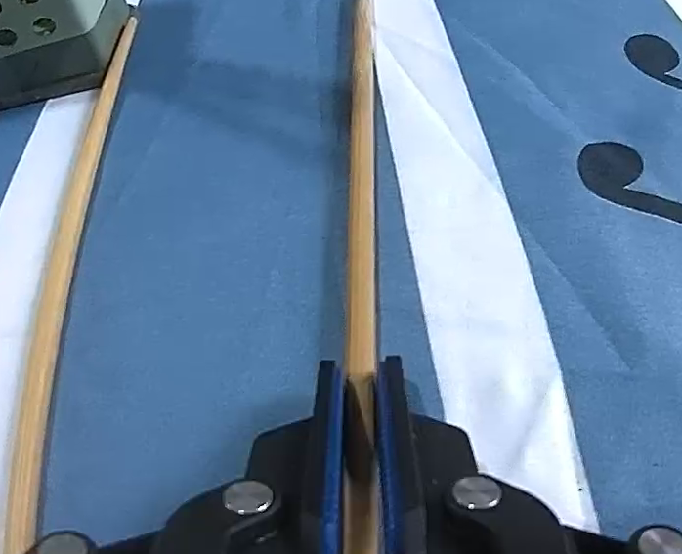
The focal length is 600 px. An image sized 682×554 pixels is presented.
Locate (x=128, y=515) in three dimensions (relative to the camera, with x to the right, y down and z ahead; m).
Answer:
(-0.048, 0.054, 0.122)

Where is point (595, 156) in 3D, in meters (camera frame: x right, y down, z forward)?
(0.075, -0.035, 0.163)

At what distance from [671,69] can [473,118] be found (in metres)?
0.082

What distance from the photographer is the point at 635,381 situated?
4.89 inches

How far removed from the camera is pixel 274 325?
0.476ft

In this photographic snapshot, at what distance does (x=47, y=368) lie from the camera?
0.462 feet

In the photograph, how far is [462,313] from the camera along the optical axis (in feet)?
0.462

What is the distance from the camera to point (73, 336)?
0.491ft

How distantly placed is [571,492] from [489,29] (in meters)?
0.164

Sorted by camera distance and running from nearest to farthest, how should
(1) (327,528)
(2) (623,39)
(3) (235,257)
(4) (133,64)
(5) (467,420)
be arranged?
(1) (327,528), (5) (467,420), (3) (235,257), (2) (623,39), (4) (133,64)

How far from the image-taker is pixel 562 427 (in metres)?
0.122

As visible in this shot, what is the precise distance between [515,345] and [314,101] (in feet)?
0.343

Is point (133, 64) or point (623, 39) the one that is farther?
point (133, 64)

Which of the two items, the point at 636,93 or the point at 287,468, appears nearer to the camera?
the point at 287,468

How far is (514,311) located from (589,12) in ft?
0.470

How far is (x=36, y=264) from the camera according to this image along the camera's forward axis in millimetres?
165

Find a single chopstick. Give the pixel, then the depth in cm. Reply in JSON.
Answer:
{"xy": [360, 183], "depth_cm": 16.4}

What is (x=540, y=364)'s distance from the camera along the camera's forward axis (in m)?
0.130
